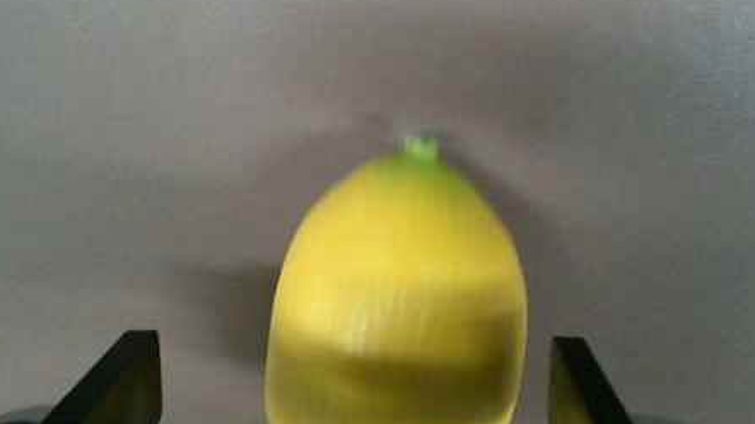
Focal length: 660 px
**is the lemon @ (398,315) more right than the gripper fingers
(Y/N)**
Y.

